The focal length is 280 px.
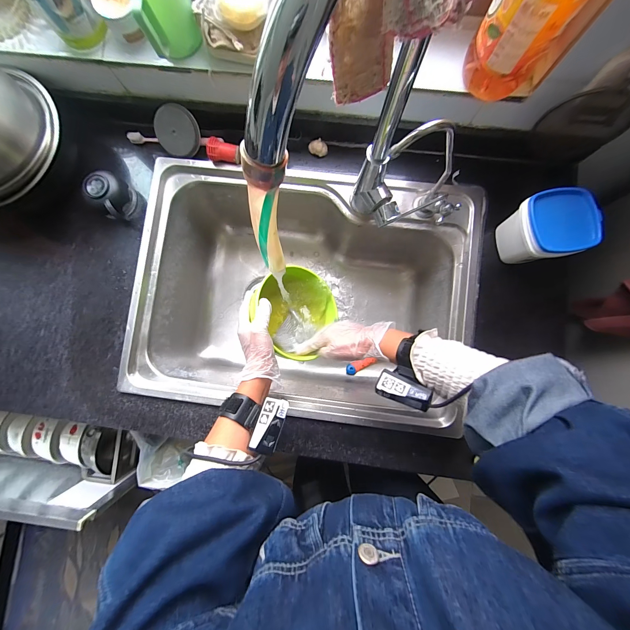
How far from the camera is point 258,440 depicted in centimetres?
33.7

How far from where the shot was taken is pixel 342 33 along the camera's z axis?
16.6cm

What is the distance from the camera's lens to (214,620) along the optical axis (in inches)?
8.42

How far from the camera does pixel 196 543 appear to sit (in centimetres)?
25.0

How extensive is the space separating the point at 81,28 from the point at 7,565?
1.96 m

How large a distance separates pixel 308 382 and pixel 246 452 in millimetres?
295

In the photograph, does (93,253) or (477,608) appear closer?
(477,608)

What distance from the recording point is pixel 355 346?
0.42 meters

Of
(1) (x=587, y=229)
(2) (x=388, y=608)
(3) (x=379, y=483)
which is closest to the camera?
(2) (x=388, y=608)

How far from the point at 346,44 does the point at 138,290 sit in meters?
0.50

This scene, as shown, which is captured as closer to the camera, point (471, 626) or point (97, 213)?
point (471, 626)

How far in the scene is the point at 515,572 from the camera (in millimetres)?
167

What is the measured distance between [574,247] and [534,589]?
429 millimetres

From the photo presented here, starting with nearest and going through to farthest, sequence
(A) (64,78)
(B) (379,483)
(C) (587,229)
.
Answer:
(C) (587,229) < (A) (64,78) < (B) (379,483)

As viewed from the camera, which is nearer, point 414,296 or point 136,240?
point 136,240

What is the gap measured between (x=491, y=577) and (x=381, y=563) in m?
0.07

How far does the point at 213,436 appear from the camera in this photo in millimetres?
351

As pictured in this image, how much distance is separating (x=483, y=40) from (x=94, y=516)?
3.469ft

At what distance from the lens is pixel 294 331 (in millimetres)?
533

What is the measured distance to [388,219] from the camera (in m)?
0.44

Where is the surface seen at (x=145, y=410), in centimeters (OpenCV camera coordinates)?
(-30.8, 17.4, 50.2)

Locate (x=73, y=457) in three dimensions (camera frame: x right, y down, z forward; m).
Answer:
(-0.597, 0.352, 0.683)

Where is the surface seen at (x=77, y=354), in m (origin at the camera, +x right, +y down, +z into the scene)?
(-0.441, 0.073, 0.513)
